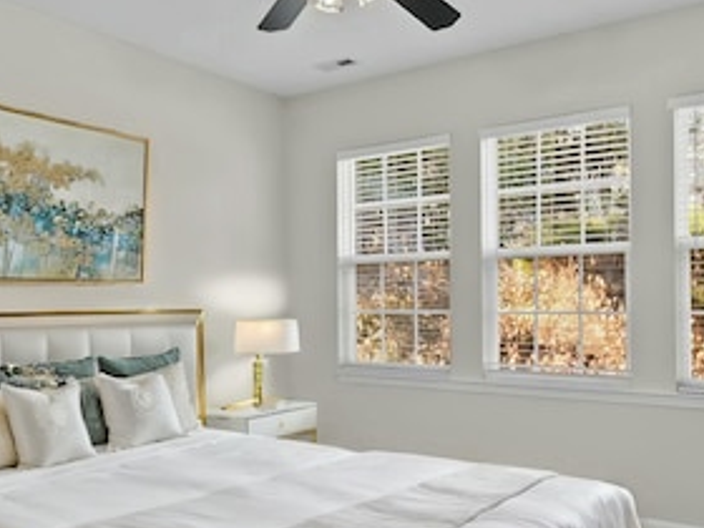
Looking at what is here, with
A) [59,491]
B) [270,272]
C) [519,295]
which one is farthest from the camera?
[270,272]

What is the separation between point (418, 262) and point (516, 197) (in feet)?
2.79

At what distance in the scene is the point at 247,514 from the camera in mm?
2613

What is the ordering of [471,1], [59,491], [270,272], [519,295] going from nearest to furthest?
[59,491], [471,1], [519,295], [270,272]

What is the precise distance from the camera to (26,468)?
130 inches

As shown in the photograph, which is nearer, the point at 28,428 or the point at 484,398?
the point at 28,428

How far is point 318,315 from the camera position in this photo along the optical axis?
5598mm

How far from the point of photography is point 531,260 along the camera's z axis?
4629 millimetres

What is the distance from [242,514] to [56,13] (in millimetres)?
3036

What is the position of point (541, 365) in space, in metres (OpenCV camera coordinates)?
(1.18, 0.63, 4.57)

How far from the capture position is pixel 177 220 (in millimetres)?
4971

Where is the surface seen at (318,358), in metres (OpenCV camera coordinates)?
(-0.24, 0.71, 5.59)

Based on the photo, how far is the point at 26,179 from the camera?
4.14m

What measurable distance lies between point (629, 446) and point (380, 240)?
220 centimetres

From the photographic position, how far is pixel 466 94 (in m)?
4.86

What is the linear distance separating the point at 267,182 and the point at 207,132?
0.64 m

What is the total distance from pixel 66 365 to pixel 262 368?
1.49m

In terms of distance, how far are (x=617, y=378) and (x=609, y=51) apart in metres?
1.87

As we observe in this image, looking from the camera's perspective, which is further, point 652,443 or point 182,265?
point 182,265

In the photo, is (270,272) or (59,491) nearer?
(59,491)

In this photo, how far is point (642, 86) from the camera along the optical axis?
414 centimetres

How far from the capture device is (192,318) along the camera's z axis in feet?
16.3

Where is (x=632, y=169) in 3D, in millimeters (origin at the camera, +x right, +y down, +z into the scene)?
(1590, -528, 4171)
